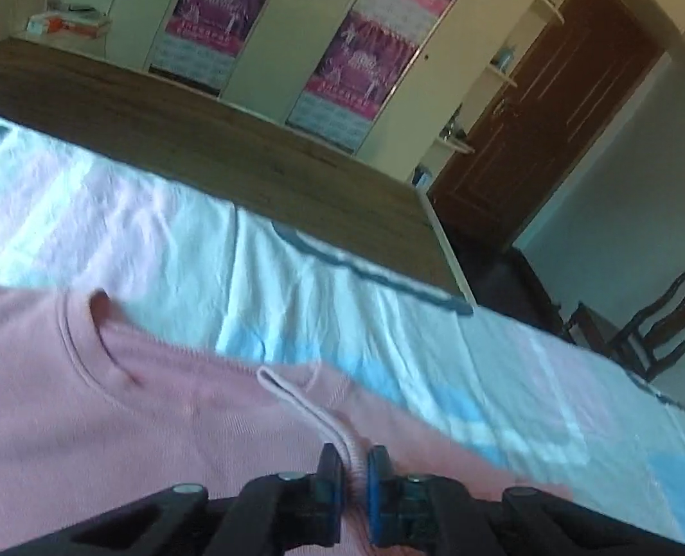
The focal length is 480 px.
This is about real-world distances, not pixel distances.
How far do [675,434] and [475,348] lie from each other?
424 millimetres

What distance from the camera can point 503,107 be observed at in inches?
111.40

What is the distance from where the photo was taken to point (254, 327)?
1.141ft

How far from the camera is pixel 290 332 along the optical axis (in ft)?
1.186

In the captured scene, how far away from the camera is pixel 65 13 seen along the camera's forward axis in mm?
1653

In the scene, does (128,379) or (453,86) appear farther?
(453,86)

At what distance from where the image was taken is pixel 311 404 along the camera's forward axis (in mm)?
301

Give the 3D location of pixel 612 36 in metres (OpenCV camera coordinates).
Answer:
(1.751, -1.683, 2.534)

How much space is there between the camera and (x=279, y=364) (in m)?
0.326

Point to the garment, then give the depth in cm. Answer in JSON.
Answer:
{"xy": [15, 419], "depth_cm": 19.6}

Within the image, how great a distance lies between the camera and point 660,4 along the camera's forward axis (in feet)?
6.368

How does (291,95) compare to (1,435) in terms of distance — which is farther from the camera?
(291,95)

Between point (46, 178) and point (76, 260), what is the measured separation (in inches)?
4.42

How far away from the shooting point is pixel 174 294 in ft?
1.093

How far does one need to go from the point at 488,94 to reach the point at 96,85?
2208mm

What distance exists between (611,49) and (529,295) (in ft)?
6.046

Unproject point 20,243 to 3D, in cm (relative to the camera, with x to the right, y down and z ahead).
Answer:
(-23.3, -3.3, 29.1)

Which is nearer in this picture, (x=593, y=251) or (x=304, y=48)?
(x=304, y=48)
